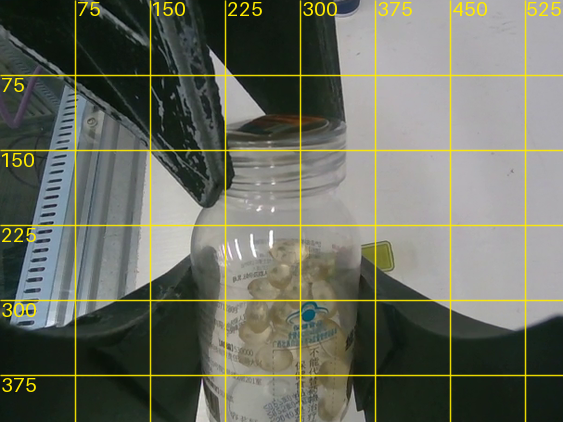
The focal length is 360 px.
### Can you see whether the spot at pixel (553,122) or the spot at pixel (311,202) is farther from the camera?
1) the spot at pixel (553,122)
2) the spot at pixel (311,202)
1

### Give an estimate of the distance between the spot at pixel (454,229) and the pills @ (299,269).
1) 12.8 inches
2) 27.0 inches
1

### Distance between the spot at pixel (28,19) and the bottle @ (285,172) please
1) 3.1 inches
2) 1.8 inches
1

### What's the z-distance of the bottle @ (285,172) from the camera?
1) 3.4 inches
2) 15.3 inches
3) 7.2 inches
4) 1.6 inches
1

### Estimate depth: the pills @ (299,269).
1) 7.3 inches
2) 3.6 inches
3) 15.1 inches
2

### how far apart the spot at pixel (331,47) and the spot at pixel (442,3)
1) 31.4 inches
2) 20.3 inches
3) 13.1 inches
2

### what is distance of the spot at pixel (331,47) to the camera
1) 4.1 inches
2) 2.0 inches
1

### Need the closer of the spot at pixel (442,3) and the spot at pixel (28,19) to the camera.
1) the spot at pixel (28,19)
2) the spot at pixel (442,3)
1

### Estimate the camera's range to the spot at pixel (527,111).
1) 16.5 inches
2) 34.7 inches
1

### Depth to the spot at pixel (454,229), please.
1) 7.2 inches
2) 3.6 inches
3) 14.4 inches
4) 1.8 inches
3

